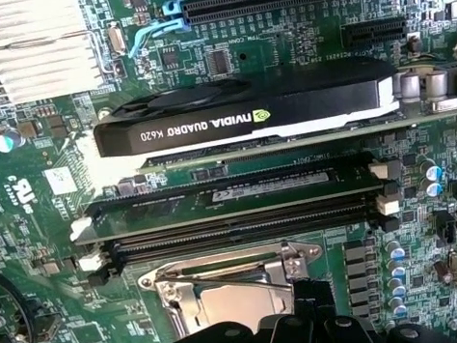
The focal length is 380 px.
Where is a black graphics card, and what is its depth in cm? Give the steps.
Position in the image: (287, 100)
Endpoints: (94, 130), (392, 85)
Apparent size = sqrt((392 - 94)^2 + (130 - 85)^2) = 301 px
True size: about 8.6 cm
Depth = focal length * true size / apparent size = 380 * 8.6 / 301 = 10.9 cm
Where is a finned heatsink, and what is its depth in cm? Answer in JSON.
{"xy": [33, 42], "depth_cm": 14.8}
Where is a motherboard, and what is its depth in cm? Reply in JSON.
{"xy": [91, 30], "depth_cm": 15.5}
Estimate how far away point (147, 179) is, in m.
0.185
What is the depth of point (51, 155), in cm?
17.6
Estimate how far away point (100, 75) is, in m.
0.159
